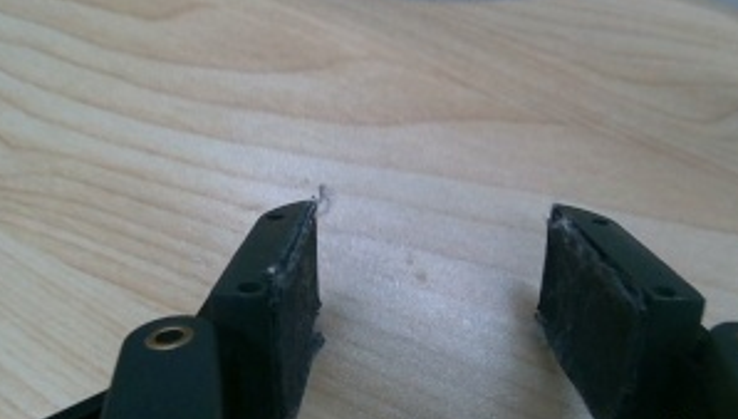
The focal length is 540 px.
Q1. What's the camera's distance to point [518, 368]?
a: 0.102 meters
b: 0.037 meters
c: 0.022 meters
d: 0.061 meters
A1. a

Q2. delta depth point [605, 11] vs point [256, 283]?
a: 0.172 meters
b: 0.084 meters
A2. b

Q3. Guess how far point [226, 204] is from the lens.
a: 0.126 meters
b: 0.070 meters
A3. a

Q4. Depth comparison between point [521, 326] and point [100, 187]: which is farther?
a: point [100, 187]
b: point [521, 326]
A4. a

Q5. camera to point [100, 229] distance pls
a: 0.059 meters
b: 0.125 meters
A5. b

